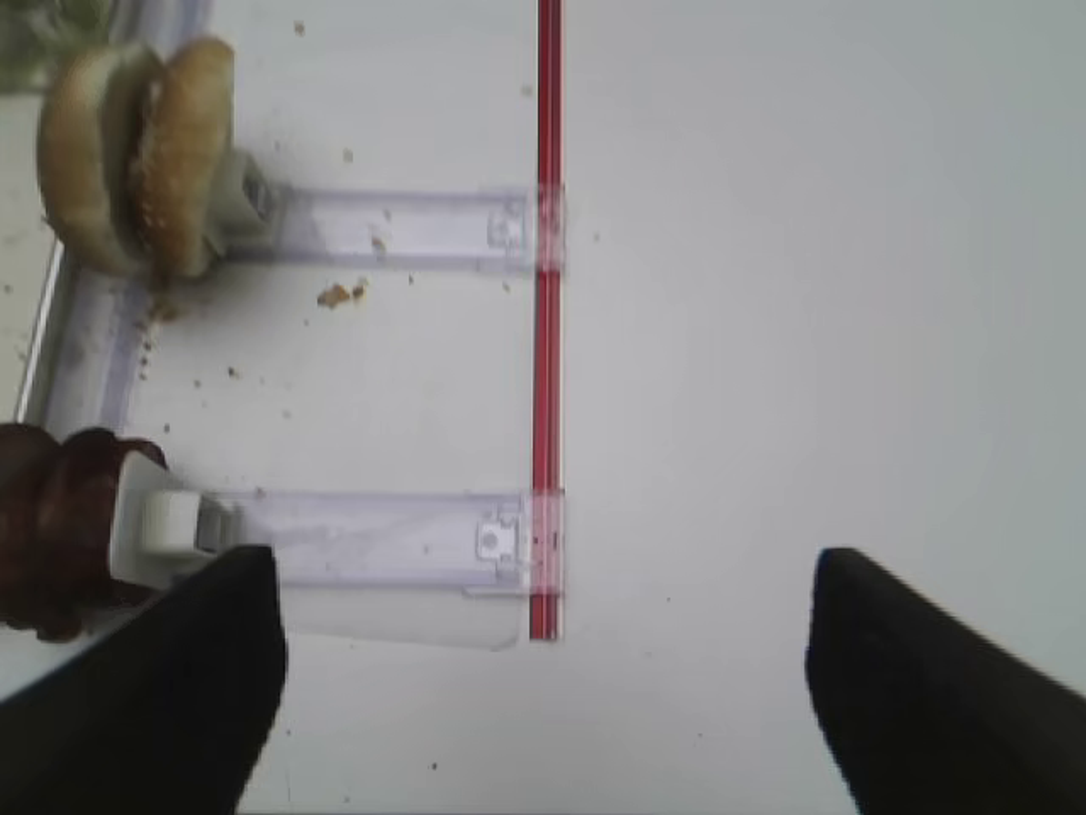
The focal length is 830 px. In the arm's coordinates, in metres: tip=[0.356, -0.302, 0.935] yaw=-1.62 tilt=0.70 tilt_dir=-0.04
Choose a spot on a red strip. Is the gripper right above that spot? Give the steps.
Red strip: pixel (548, 296)
Spot straight below the gripper: (542, 637)
Error right in the picture ≈ 0.001 m
Error up in the picture ≈ 0.133 m
Picture right, in the arm's axes = (cos(yaw), sin(yaw)) = (cos(-1.62), sin(-1.62)) = (-0.049, -0.999)
Picture up, in the arm's axes = (-sin(yaw), cos(yaw)) = (0.999, -0.049)
Move = error right · picture right + error up · picture up = 0.001 · (-0.049, -0.999) + 0.133 · (0.999, -0.049) = (0.133, -0.008) m
New position = tip + move = (0.356, -0.302) + (0.133, -0.008) = (0.489, -0.310) m
Distance to move = √(0.133² + (-0.008)²) = 0.133 m
Lined up (within 0.02 m)? 0.133 ≥ 0.02, so no
